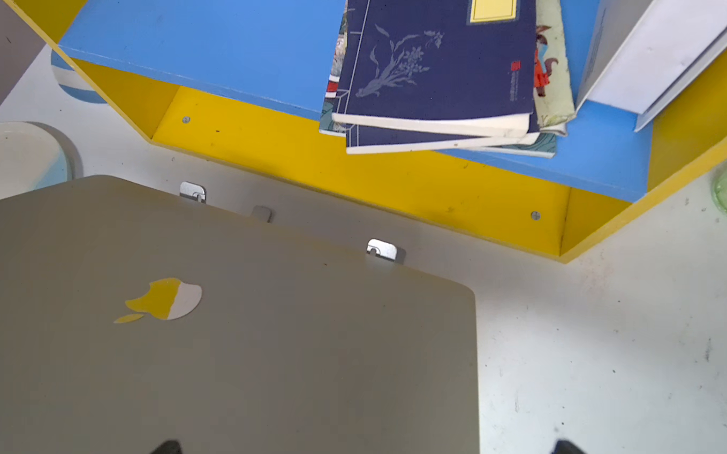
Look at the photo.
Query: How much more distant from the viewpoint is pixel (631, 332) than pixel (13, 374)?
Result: About 21.2 cm
